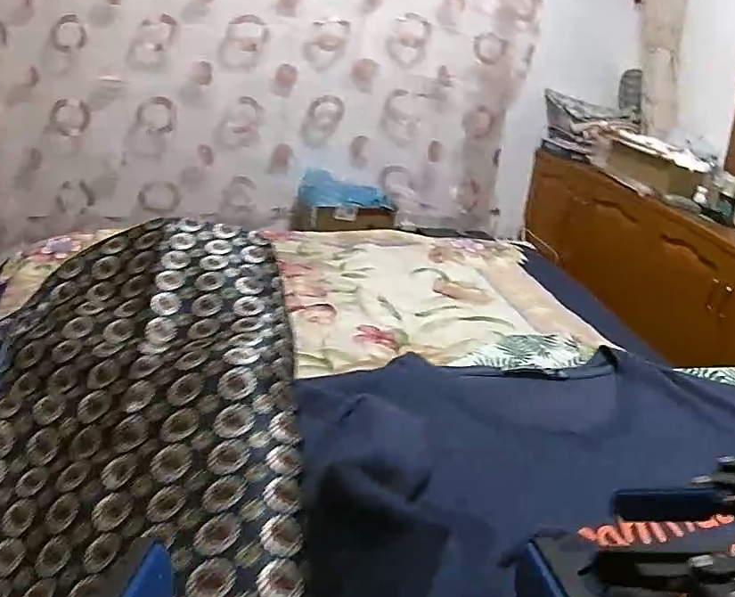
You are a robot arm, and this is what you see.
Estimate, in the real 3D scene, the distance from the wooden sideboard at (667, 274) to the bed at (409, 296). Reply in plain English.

Straight-line distance, the wooden sideboard at (667, 274) to the bed at (409, 296): 0.969 meters.

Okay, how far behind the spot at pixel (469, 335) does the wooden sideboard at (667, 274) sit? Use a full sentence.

Taking the spot at pixel (469, 335) as the reference, the wooden sideboard at (667, 274) is farther away by 0.541 meters.

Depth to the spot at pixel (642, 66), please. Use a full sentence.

The distance from the camera to the spot at pixel (642, 66) is 1.946 meters.

